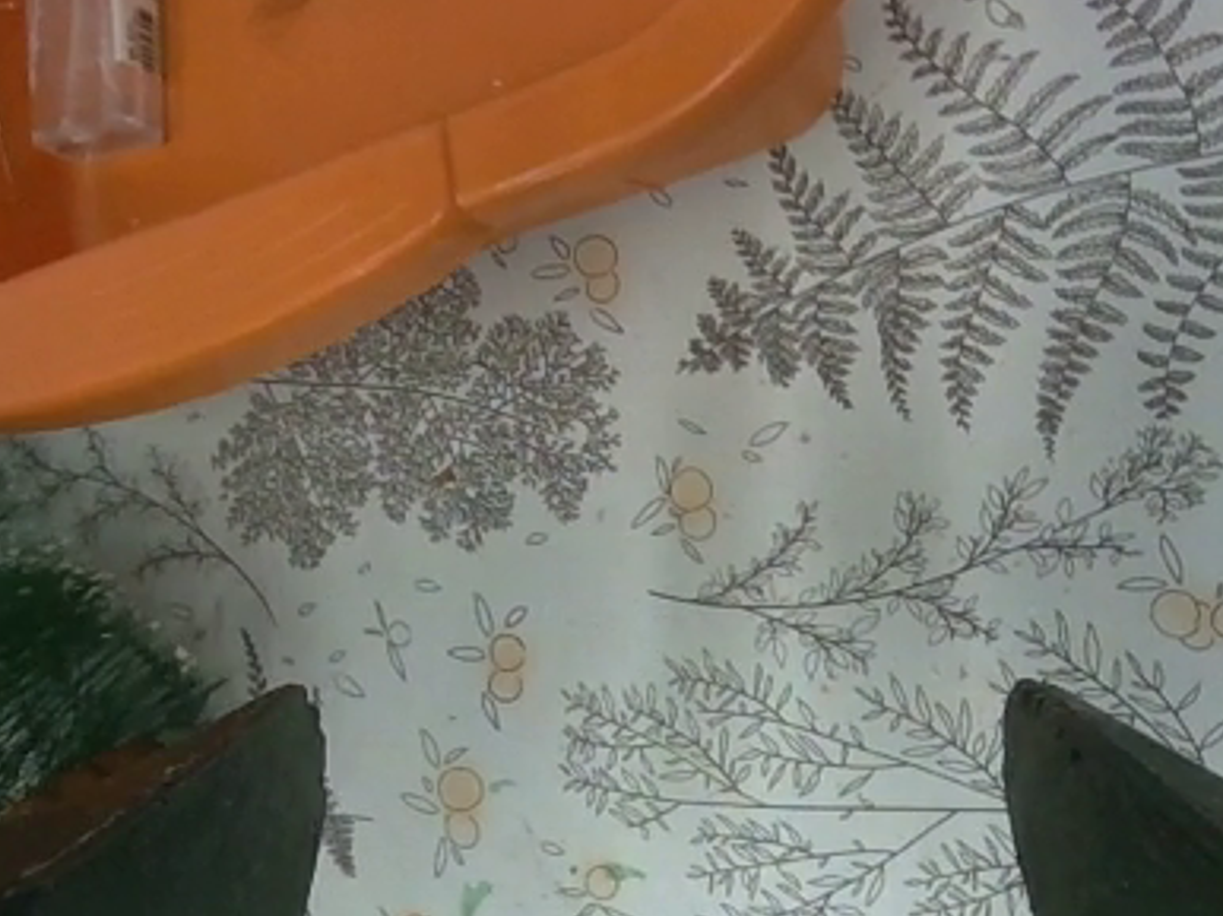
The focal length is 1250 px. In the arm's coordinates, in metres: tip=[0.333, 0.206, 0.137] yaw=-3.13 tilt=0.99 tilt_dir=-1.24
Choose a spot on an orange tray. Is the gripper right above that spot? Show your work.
Orange tray: pixel (578, 1)
Going straight down, the gripper lands at: (913, 678)
Gap right in the image ≈ -0.071 m
Gap up in the image ≈ 0.154 m
Image right, in the arm's axes = (cos(yaw), sin(yaw)) = (cos(-3.13), sin(-3.13)) = (-1.000, -0.012)
Image up, in the arm's axes = (-sin(yaw), cos(yaw)) = (0.012, -1.000)
Move = gap right · image right + gap up · image up = -0.071 · (-1.000, -0.012) + 0.154 · (0.012, -1.000) = (0.073, -0.153) m
Target = tip + move = (0.333, 0.206) + (0.073, -0.153) = (0.406, 0.053) m
Distance to move = √(0.073² + (-0.153)²) = 0.170 m
Lined up (within 0.02 m)? 0.170 ≥ 0.02, so no
